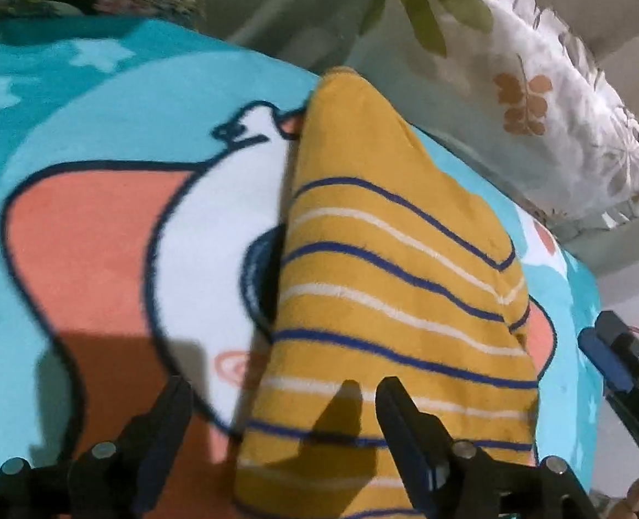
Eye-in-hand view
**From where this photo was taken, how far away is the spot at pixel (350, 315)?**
About 5.6 in.

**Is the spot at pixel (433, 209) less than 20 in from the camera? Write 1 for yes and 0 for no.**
1

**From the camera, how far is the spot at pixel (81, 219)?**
About 6.2 in.

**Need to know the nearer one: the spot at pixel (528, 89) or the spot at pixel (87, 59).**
The spot at pixel (87, 59).

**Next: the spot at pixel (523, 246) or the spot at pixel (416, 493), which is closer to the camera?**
The spot at pixel (416, 493).

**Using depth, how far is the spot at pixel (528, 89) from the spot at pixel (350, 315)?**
About 10.7 in.

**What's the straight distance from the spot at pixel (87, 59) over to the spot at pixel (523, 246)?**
About 19.2 in.

